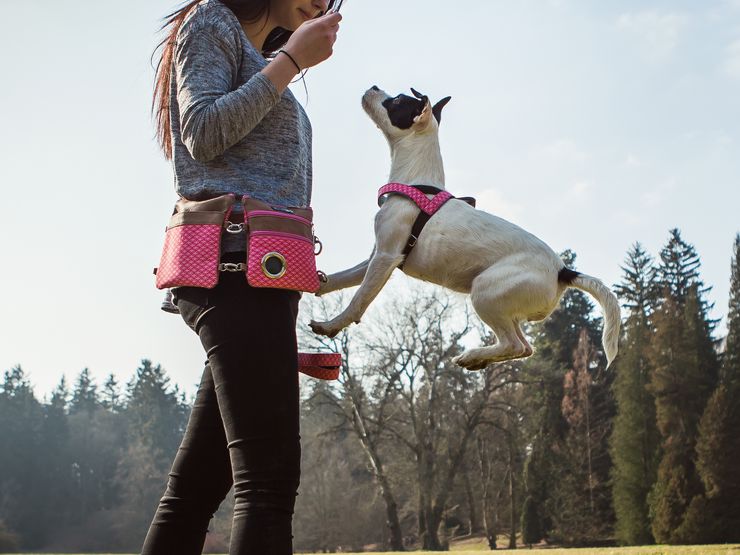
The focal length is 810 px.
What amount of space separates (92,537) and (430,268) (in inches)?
2334

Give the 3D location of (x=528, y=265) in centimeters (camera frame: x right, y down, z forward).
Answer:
(52, -4, 258)

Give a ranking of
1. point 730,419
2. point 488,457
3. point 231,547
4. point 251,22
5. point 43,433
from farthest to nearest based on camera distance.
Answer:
point 43,433
point 488,457
point 730,419
point 251,22
point 231,547

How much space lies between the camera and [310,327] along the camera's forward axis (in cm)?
257

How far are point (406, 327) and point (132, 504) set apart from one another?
3488 centimetres

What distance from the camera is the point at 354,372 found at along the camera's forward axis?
92.3 feet

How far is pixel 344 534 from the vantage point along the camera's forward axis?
4121cm

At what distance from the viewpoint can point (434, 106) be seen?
3.02 metres

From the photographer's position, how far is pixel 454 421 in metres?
33.8

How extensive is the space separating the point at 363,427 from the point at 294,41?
27456 millimetres

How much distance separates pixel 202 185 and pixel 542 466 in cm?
3552

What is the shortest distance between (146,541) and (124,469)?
6115 cm

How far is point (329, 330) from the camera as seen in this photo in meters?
2.54

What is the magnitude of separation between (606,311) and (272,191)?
1.25m

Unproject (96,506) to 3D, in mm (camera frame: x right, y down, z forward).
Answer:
(-19732, 16606, 60971)

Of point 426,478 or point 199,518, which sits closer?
point 199,518

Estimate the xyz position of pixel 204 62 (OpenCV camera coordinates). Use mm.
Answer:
(-473, -621, 2354)

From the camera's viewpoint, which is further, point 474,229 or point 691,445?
point 691,445

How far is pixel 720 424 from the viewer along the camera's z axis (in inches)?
1152

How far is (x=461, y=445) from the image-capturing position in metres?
29.8

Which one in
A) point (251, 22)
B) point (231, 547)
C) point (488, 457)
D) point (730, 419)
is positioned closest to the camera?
point (231, 547)

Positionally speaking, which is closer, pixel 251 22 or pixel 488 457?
pixel 251 22

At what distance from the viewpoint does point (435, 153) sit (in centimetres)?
295
